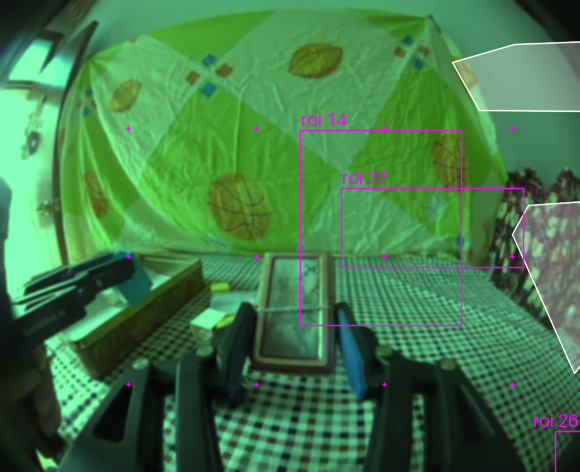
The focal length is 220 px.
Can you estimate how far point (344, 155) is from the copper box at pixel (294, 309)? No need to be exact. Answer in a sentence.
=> The Euclidean distance from the copper box at pixel (294, 309) to point (344, 155) measures 44 centimeters.
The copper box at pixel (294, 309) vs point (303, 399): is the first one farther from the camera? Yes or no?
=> No.
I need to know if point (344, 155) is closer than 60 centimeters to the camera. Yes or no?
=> Yes.
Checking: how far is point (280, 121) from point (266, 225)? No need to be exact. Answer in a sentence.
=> Going straight from point (280, 121) to point (266, 225) covers 24 centimeters.
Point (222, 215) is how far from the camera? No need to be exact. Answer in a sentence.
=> Relative to the camera, point (222, 215) sits at a depth of 50 centimeters.
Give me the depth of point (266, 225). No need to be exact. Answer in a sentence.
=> Measured from the camera, point (266, 225) is 51 centimeters away.
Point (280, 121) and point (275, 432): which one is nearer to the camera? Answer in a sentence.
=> In this photo, of point (280, 121) and point (275, 432), the one closer to the camera is point (275, 432).
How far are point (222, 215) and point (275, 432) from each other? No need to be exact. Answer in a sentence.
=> Taking depth into account, point (222, 215) and point (275, 432) are 46 centimeters apart.
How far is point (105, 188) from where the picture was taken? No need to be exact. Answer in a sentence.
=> The distance from the camera to point (105, 188) is 49 centimeters.
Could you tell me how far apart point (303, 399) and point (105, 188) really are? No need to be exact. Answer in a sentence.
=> The distance separating point (303, 399) and point (105, 188) is roughly 75 centimeters.
